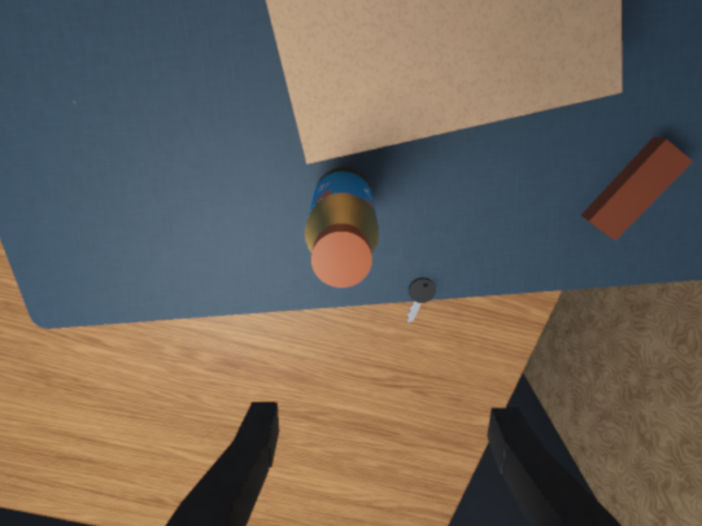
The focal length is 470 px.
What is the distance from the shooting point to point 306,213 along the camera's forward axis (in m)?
0.353

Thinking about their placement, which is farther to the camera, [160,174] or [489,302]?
[489,302]

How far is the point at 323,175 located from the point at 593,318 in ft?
2.298

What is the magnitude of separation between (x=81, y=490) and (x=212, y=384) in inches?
7.67

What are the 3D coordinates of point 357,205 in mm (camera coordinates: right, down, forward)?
(3, -32, 258)

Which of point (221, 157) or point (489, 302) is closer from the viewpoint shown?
point (221, 157)

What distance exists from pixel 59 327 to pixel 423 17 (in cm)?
36.8

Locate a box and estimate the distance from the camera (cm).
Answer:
(437, 35), 25.7 cm

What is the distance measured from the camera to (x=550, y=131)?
1.092 feet

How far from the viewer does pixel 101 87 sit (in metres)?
0.316

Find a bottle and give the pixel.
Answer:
[341, 228]

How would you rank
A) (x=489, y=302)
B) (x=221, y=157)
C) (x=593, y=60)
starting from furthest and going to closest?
(x=489, y=302) > (x=221, y=157) > (x=593, y=60)

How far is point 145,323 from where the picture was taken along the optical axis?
390mm

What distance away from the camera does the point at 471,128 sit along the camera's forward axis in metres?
0.331

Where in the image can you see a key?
(419, 294)

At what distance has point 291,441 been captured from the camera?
440mm

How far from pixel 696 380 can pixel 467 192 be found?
49.3cm

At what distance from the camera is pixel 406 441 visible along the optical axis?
44.1 cm

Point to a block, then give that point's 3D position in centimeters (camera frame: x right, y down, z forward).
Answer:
(636, 187), at (19.8, -5.3, 33.5)

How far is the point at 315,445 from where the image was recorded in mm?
442

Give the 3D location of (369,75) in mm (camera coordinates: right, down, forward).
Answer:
(10, -106, 264)
